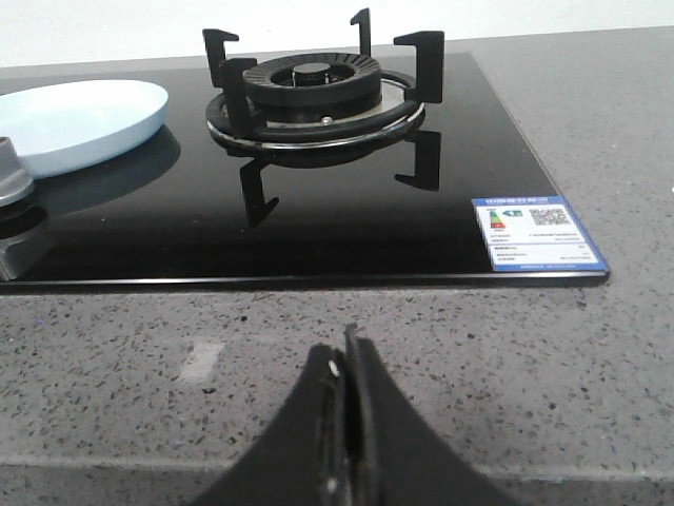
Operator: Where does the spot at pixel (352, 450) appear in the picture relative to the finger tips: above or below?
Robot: The spot at pixel (352, 450) appears below the finger tips in the picture.
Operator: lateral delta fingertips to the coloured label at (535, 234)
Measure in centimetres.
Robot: For the coloured label at (535, 234): 9.1 centimetres right.
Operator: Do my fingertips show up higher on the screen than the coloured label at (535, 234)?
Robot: No.
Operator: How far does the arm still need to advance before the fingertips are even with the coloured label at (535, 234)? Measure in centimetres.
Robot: 13.4 centimetres more.
